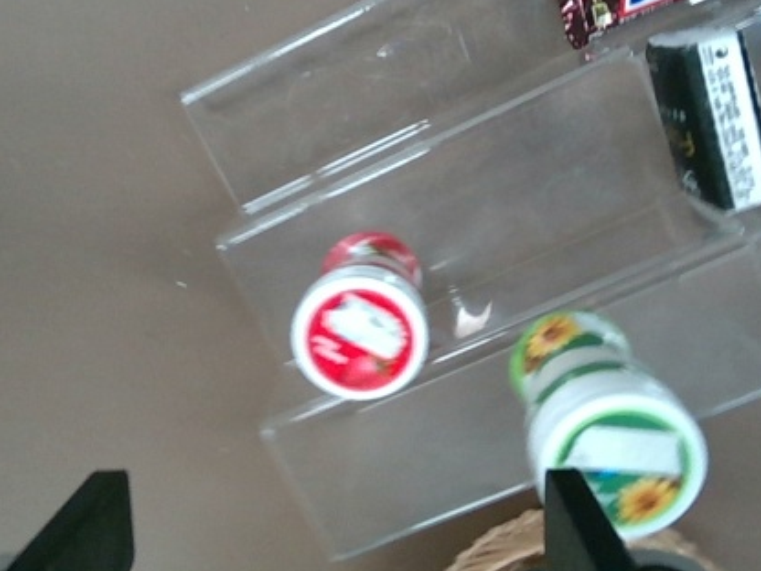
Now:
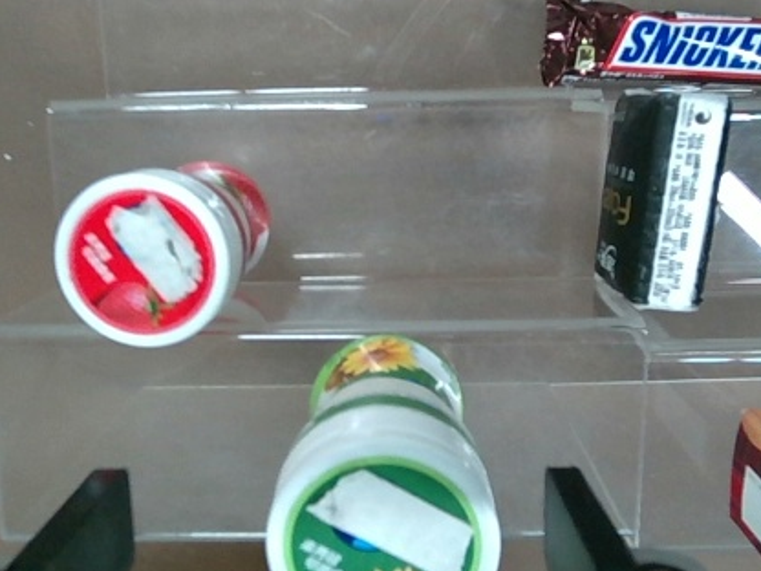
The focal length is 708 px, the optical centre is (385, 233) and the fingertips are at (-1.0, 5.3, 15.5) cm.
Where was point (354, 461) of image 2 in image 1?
[580, 424]
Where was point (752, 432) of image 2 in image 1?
out of view
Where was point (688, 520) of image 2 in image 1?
out of view
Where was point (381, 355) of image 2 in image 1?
[553, 334]
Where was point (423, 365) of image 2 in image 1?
[586, 327]
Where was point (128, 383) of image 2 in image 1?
[376, 422]
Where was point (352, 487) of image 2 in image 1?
[586, 441]
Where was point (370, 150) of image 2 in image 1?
[466, 173]
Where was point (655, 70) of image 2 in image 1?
out of view
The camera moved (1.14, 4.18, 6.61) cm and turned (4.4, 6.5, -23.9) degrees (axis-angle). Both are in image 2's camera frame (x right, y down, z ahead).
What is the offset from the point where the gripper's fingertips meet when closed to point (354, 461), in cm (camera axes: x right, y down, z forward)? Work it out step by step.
Same point in image 1: (580, 424)
Lens distortion: small
Without the rotation = (580, 424) rotated by (-4.4, -6.5, 23.9) degrees = (397, 526)
Disparity in y = 526 - 461 = 65 px
Pixels from centre = 526 - 233 = 293 px
Depth = (focal length * move down - pixels from centre * move ahead) / disparity = (708 * 4.18 - 293 * 6.61) / 65 = (2959.44 - 1936.73) / 65 = 1022.71 / 65 = 15.7 cm
Right of the camera = (x - centre x) * depth / focal length = (354 - 385) * 15.7 / 708 = -0.7 cm
Down from the camera = (y - centre y) * depth / focal length = (461 - 233) * 15.7 / 708 = 5.1 cm
Offset = (right, down, depth) - fingertips = (-0.7, 5.1, 15.7) - (-1.0, 5.3, 15.5) = (0.3, -0.2, 0.2) cm
Between the fingers? yes
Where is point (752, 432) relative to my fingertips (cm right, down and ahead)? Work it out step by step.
Same point in image 1: out of view, so can't triangulate
Depth by eye ≈ 23.1 cm
Right of the camera ≈ 12.1 cm
Down from the camera ≈ 6.6 cm
Offset = (right, down, depth) - fingertips = (12.1, 6.6, 23.1) - (-1.0, 5.3, 15.5) = (13.1, 1.3, 7.6) cm
Between the fingers? no
